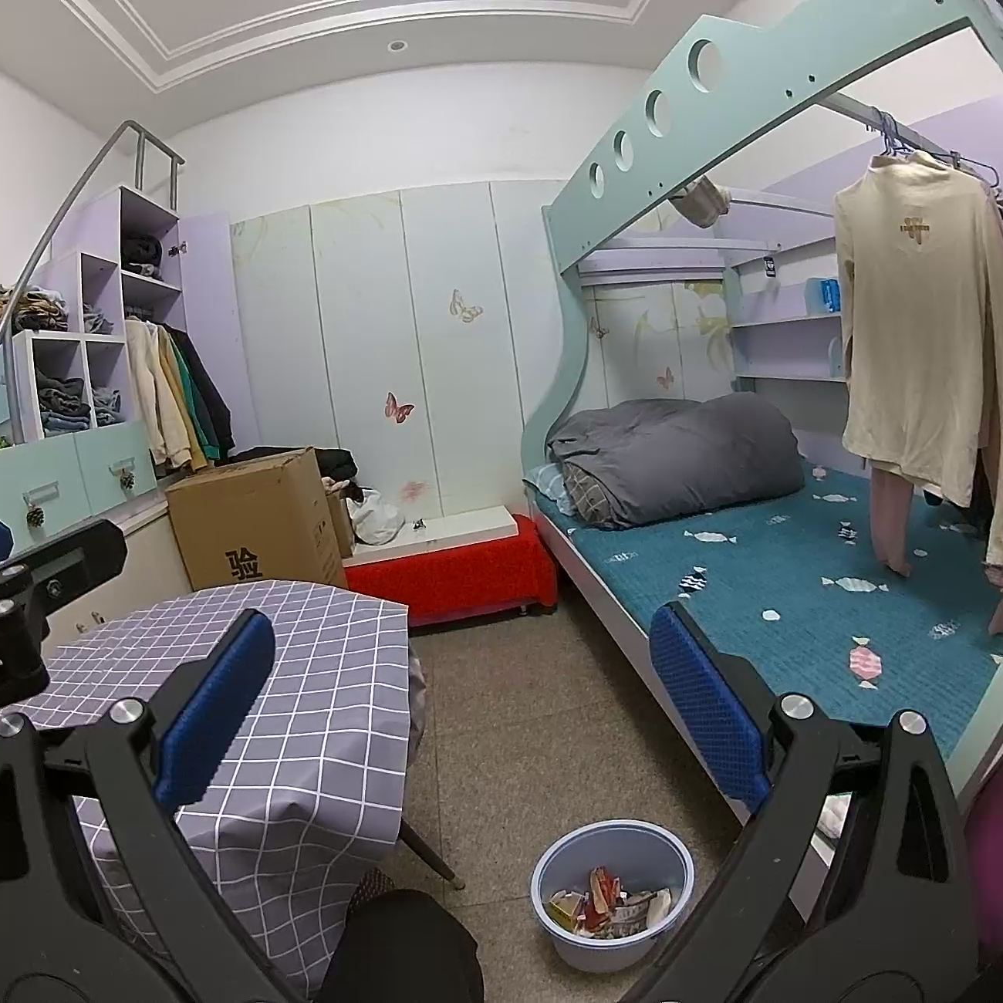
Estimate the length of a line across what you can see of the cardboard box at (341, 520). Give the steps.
Real size ≈ 25.8 cm
Edges: (334, 490), (350, 556)
Size in the image = √((350 - 334)² + (556 - 490)²) = 68 px
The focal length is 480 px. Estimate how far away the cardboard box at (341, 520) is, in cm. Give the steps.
Depth = focal length × real size / size in the image = 480 × 25.8 / 68 = 182.1 cm
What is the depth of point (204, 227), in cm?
167.2
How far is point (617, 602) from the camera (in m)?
1.078
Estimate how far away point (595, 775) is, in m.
0.982
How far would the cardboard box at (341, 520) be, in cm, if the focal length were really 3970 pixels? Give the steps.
Depth = focal length × real size / size in the image = 3970 × 25.8 / 68 = 1506.3 cm
